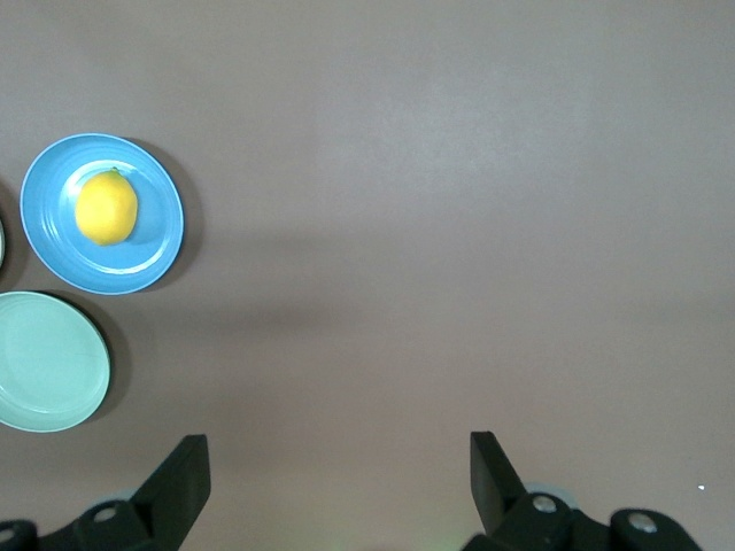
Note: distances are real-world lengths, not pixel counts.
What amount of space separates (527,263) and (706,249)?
236mm

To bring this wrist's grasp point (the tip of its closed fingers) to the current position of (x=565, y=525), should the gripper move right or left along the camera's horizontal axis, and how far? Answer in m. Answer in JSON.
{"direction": "right", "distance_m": 0.054}

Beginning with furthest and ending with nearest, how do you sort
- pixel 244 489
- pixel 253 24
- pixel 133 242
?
1. pixel 244 489
2. pixel 133 242
3. pixel 253 24

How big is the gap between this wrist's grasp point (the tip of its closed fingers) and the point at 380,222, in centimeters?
43.1

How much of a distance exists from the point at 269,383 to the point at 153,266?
0.715 ft

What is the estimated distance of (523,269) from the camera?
1.917 ft

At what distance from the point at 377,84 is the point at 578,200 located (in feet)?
0.962

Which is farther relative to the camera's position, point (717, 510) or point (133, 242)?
point (717, 510)

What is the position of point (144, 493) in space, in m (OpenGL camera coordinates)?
(-0.059, -0.056, -0.114)

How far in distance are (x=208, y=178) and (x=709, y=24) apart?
0.635 meters

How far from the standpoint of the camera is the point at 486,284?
0.589 metres

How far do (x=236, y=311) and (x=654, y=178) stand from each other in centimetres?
57.0

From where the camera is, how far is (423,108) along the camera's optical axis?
1.793 ft

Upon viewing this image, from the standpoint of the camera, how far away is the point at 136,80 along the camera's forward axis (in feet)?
1.780

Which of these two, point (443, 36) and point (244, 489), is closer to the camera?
point (443, 36)

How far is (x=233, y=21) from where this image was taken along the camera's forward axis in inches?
20.83

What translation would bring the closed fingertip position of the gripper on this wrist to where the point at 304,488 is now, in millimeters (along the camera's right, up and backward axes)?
(-85, -249, -483)

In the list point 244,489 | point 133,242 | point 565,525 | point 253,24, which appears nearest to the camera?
point 565,525

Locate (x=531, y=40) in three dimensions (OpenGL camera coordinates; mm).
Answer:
(194, 285, -531)

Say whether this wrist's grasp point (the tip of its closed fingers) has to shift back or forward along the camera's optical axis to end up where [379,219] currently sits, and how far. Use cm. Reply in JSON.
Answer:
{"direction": "forward", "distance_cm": 40.9}

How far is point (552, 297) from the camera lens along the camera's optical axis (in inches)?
23.29

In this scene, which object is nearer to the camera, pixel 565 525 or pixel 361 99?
pixel 565 525

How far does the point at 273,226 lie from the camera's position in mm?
576

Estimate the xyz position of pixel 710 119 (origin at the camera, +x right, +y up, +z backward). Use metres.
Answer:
(0.422, 0.196, -0.547)

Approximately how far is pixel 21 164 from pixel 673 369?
2.982ft

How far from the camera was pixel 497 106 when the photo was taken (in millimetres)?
545

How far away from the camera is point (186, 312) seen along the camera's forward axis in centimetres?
59.8
